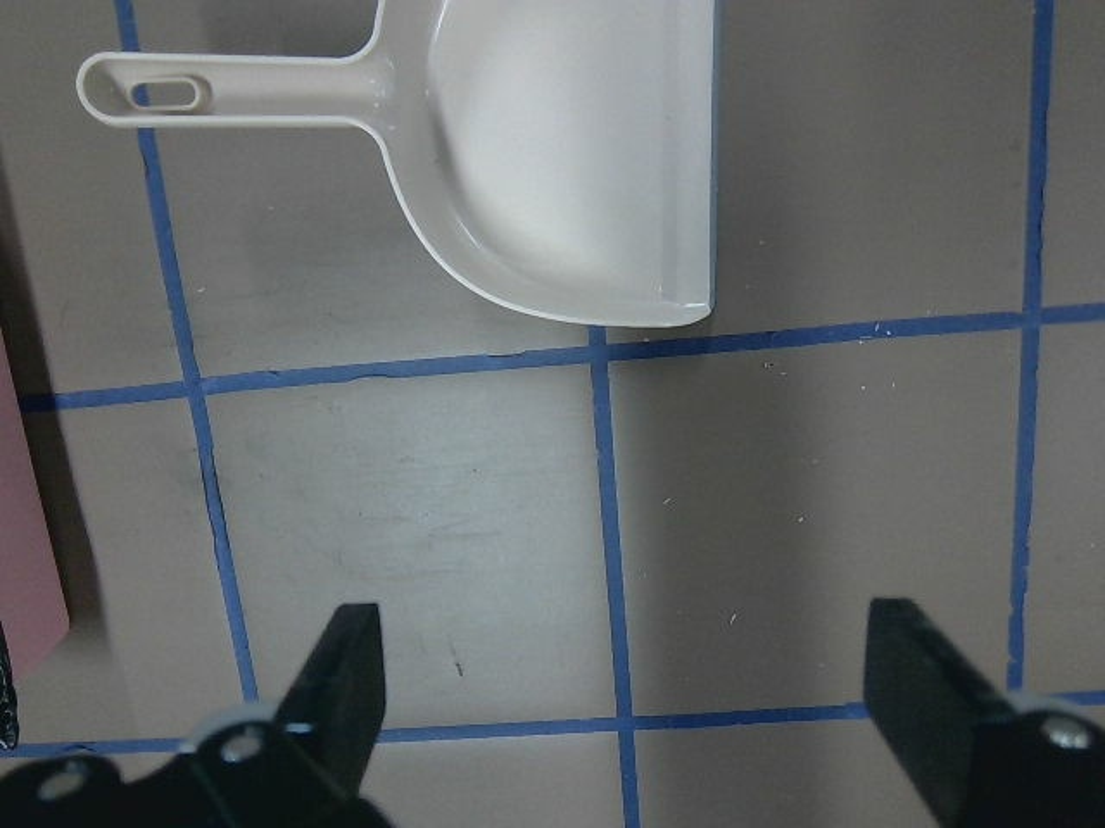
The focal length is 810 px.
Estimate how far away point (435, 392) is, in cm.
46.7
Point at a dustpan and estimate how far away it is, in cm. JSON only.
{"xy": [543, 128], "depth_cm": 42.7}
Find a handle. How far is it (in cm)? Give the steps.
Pixel: (128, 87)
Opposite edges: (234, 125), (235, 56)
Span in pixels = √((235 − 234)² + (125 − 56)²) = 69 px
True span ≈ 2.9 cm
Distance = focal length × true span / span in pixels = 810 × 2.9 / 69 = 34.0 cm
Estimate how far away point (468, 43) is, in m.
0.420
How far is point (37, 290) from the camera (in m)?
0.465
